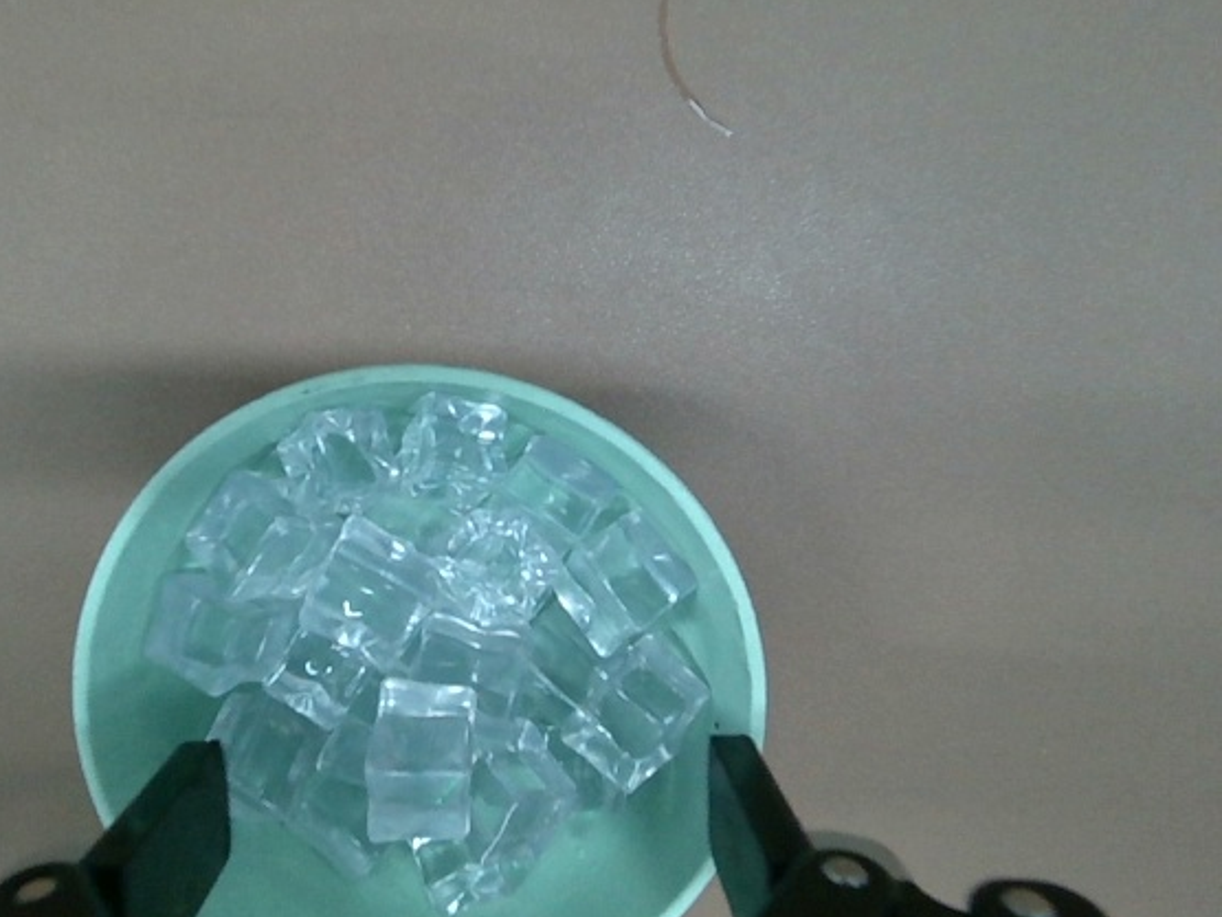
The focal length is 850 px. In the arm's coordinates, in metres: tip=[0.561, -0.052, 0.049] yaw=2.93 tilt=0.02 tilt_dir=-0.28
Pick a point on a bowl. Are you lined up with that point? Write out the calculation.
Bowl: at (618, 878)
Spot straight below the gripper: (474, 710)
Gap right in the picture ~ 0.031 m
Gap up in the picture ~ -0.033 m
Picture right, in the arm's axes = (cos(yaw), sin(yaw)) = (cos(2.93), sin(2.93)) = (-0.978, 0.210)
Picture up, in the arm's axes = (-sin(yaw), cos(yaw)) = (-0.210, -0.978)
Move = gap right * picture right + gap up * picture up = 0.031 * (-0.978, 0.210) + (-0.033) * (-0.210, -0.978) = (-0.023, 0.039) m
New position = tip + move = (0.561, -0.052) + (-0.023, 0.039) = (0.538, -0.013) m
Distance to move = sqrt((-0.023)**2 + 0.039**2) = 0.045 m
Lined up (within 0.02 m)? 0.045 >= 0.02, so no
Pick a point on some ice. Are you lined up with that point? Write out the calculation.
Ice: at (418, 750)
Spot straight below the gripper: (474, 710)
Gap right in the picture ~ -0.012 m
Gap up in the picture ~ -0.010 m
Picture right, in the arm's axes = (cos(yaw), sin(yaw)) = (cos(2.93), sin(2.93)) = (-0.978, 0.210)
Picture up, in the arm's axes = (-sin(yaw), cos(yaw)) = (-0.210, -0.978)
Move = gap right * picture right + gap up * picture up = -0.012 * (-0.978, 0.210) + (-0.010) * (-0.210, -0.978) = (0.014, 0.007) m
New position = tip + move = (0.561, -0.052) + (0.014, 0.007) = (0.575, -0.045) m
Distance to move = sqrt(0.014**2 + 0.007**2) = 0.016 m
Lined up (within 0.02 m)? 0.016 < 0.02, so yes
